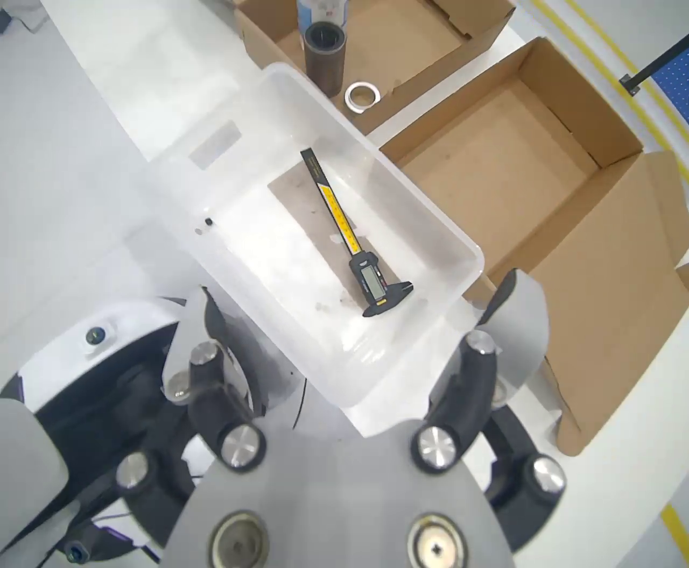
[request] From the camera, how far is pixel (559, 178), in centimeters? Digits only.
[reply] 36.5
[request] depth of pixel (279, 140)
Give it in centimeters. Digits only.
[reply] 34.6
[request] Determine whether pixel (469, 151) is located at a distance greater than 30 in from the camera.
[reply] No
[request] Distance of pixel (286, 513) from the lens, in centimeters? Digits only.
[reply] 4.8
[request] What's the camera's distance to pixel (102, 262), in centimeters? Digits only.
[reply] 102.3
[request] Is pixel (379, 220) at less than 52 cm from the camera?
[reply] Yes
